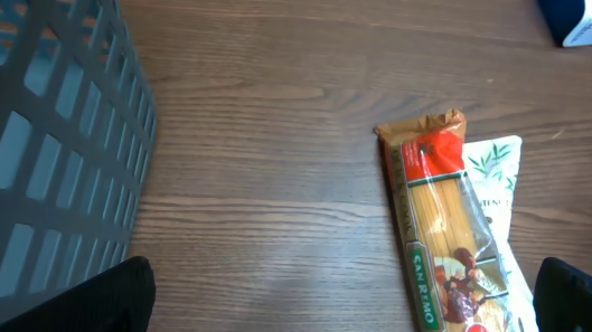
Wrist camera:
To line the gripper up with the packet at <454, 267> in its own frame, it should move 10 centimeters right and 16 centimeters down.
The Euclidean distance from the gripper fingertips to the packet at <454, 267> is 25 centimeters.
